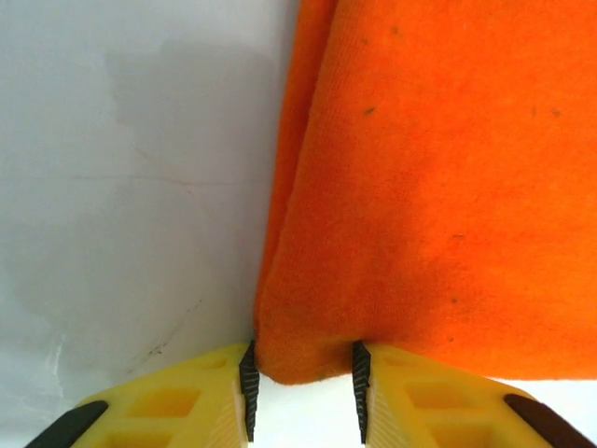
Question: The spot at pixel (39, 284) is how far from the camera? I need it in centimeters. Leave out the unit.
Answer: 7.5

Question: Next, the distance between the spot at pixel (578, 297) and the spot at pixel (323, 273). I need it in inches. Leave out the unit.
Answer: 3.1

